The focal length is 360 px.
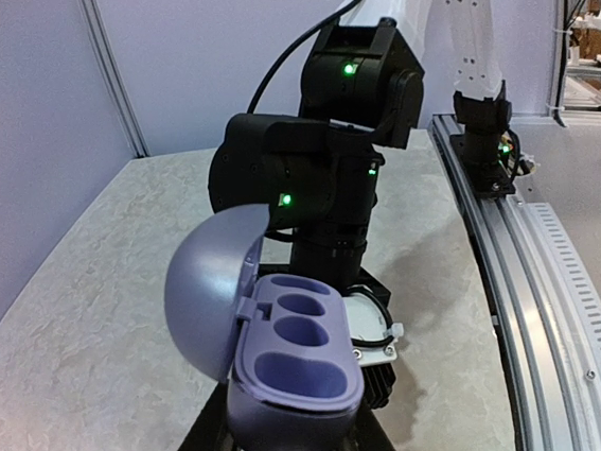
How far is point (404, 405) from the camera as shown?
290 millimetres

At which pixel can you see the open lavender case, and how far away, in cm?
(293,368), 7.0 cm

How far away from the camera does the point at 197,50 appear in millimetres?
707

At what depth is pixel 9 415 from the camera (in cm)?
30.6

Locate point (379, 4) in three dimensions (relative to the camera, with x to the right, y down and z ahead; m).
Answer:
(0.059, -0.156, 0.220)

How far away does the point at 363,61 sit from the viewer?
21.7 centimetres

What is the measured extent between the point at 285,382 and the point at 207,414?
22 mm

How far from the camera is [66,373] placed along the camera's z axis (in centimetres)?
35.9

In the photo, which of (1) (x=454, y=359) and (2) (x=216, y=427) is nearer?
(2) (x=216, y=427)

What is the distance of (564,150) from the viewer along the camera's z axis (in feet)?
1.824

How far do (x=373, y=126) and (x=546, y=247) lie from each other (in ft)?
1.078

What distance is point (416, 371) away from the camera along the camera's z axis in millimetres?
314

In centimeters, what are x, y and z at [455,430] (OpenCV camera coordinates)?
(13.5, 17.8, 26.0)

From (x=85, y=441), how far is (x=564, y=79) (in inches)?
39.89

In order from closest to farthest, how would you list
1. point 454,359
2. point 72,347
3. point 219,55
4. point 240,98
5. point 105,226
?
point 454,359
point 72,347
point 105,226
point 219,55
point 240,98

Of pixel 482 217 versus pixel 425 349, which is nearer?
pixel 425 349

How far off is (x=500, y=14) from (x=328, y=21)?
57.1cm

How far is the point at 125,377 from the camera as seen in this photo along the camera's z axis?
0.351m
